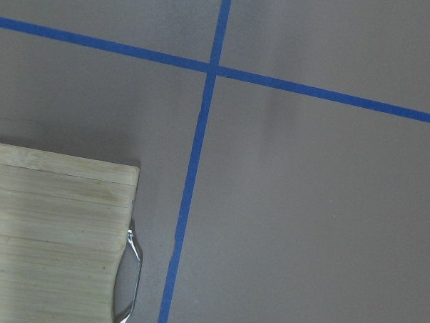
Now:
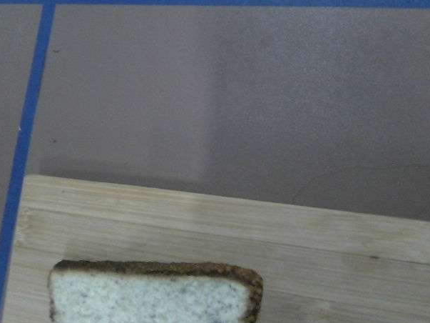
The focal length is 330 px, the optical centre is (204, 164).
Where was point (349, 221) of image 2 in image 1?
out of view
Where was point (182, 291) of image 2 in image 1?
out of view
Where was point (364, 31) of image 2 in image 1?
[12, 43]
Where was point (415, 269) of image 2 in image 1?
[9, 168]
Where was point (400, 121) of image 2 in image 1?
[25, 96]
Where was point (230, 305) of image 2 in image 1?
out of view
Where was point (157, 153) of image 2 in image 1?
out of view
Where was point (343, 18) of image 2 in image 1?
[1, 33]
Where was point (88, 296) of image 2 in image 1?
out of view
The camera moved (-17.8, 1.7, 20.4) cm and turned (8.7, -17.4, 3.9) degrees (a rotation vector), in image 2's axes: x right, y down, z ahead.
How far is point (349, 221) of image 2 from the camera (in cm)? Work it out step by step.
In image 1: out of view, so can't triangulate
Estimated depth ≈ 15.7 cm
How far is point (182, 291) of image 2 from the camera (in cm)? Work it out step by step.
In image 1: out of view, so can't triangulate
Estimated depth ≈ 14.6 cm
